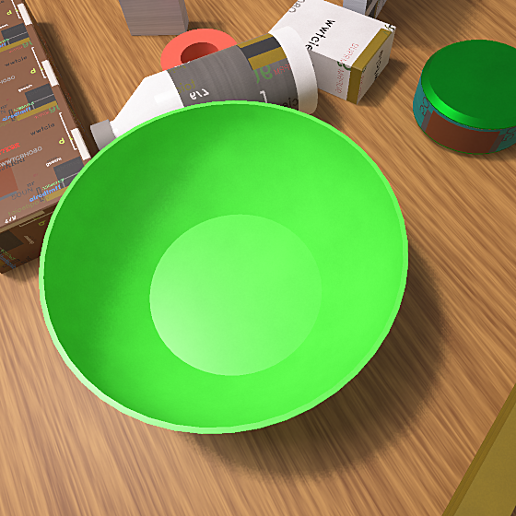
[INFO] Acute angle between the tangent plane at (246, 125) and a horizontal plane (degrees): 76
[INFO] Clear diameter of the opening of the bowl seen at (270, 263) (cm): 18.3
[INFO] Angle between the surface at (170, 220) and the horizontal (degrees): 48
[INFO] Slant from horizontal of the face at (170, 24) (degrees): 90
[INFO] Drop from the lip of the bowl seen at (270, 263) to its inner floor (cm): 6.8
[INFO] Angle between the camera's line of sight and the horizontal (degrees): 64
